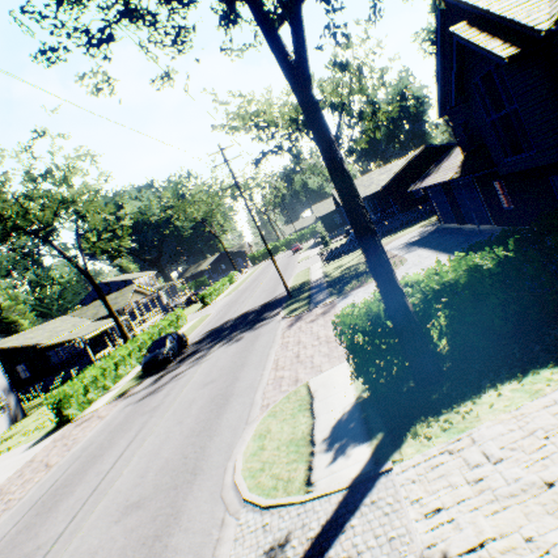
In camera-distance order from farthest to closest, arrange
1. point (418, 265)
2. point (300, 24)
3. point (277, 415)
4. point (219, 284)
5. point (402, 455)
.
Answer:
point (219, 284)
point (418, 265)
point (277, 415)
point (300, 24)
point (402, 455)

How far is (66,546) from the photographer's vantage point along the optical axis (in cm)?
1137

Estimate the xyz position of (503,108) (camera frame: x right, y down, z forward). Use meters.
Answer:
(9.47, -7.21, 16.05)

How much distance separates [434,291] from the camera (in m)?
9.65

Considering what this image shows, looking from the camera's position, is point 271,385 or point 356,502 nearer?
point 356,502

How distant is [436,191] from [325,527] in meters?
26.9

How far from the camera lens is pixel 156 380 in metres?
25.5

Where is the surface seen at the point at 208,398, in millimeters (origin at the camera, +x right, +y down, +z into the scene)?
(-2560, 4561, 17147)

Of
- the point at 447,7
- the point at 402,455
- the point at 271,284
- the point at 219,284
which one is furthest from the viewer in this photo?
the point at 219,284

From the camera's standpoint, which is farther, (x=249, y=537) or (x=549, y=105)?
(x=549, y=105)

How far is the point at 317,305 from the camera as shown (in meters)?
23.7

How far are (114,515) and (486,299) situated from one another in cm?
1066

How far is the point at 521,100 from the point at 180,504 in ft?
50.7

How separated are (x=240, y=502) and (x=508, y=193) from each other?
1771 cm

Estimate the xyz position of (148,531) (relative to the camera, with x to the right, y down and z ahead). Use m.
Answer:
(-2.72, 5.42, 10.02)

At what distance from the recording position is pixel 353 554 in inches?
247

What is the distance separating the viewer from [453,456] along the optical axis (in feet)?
23.2

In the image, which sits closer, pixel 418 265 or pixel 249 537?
pixel 249 537

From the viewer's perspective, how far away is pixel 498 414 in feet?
24.4

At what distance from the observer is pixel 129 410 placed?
21.7 meters

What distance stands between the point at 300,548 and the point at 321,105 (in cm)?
3468

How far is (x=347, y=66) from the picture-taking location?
108ft

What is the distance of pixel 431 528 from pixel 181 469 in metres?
7.95
